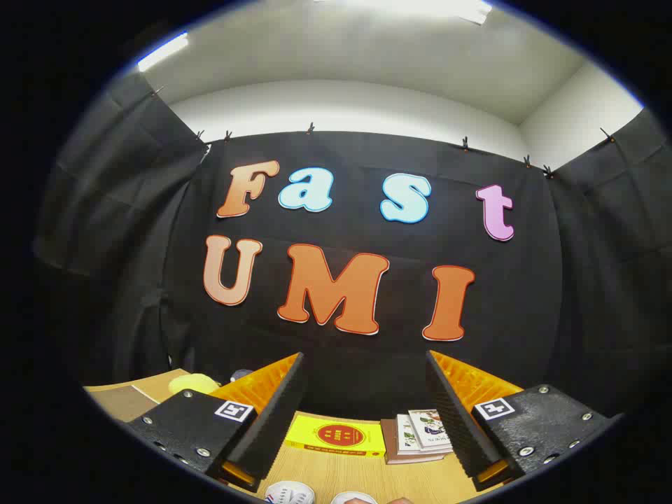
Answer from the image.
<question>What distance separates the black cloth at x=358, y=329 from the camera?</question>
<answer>0.730m</answer>
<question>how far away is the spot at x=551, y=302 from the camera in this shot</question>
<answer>0.626m</answer>
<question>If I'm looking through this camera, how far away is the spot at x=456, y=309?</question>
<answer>0.696m</answer>
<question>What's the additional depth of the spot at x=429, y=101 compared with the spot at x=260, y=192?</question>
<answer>0.291m</answer>
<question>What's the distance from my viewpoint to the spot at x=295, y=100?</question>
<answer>1.322m</answer>
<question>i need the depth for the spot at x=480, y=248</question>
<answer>0.742m</answer>
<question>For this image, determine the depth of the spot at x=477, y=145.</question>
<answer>1.123m</answer>
